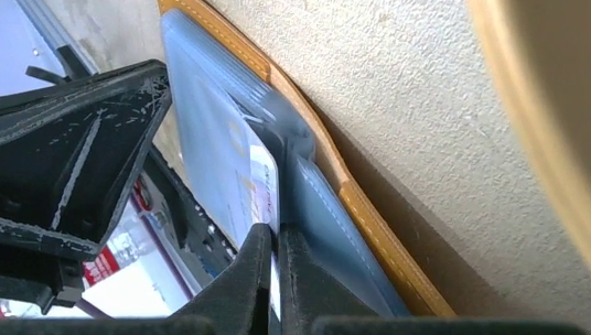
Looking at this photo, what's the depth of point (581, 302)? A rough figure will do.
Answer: 9 centimetres
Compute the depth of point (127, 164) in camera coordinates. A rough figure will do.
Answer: 20 centimetres
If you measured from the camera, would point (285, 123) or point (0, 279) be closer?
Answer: point (285, 123)
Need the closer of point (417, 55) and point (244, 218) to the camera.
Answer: point (417, 55)
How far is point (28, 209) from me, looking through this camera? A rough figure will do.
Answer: 18 centimetres
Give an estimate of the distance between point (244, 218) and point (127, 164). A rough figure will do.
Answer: 6 centimetres
